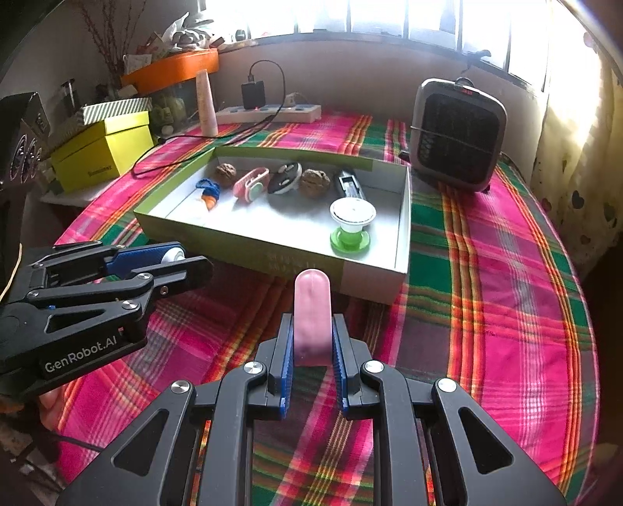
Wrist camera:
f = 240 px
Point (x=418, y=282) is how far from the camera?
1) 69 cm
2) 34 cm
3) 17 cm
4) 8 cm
3) 17 cm

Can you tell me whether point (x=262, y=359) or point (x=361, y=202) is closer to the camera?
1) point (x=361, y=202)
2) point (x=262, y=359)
2) point (x=262, y=359)

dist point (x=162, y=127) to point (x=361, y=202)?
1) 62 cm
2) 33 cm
1) 62 cm

